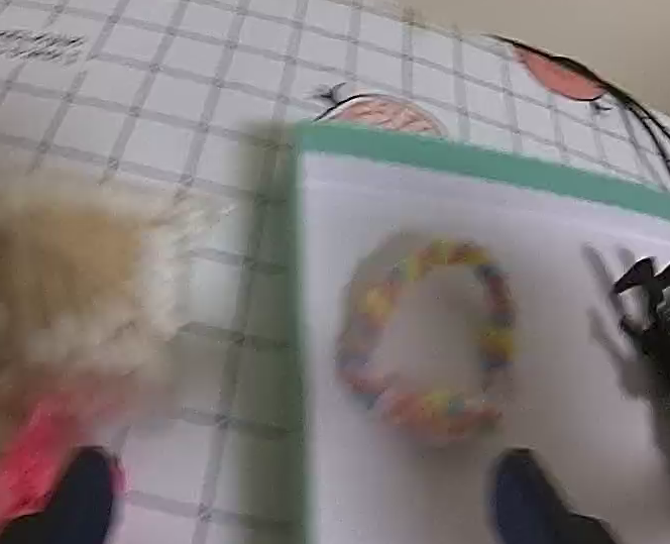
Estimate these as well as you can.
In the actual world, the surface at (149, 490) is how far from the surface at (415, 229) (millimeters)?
About 138 millimeters apart.
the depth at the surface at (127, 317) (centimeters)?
It's roughly 16.1 centimeters from the lens.
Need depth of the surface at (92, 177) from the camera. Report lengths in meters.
Maybe 0.216 meters.
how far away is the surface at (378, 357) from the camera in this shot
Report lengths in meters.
Roughly 0.206 meters.
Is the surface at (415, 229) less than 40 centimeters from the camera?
Yes
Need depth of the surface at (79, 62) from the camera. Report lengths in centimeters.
That's 24.5 centimeters.
